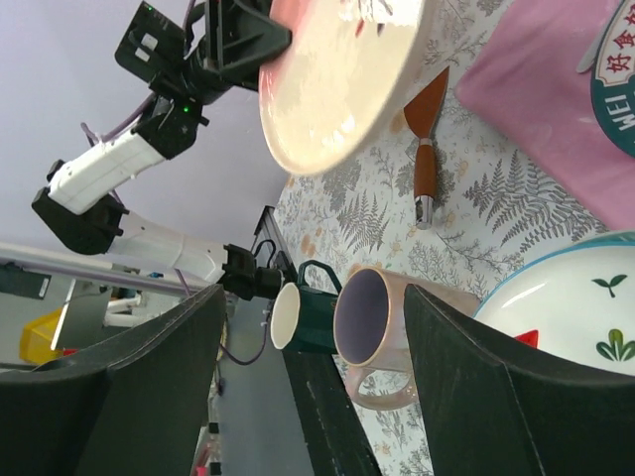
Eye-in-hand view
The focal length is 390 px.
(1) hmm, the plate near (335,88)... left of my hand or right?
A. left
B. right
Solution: B
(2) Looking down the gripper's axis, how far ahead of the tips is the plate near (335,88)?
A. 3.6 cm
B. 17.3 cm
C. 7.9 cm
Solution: B
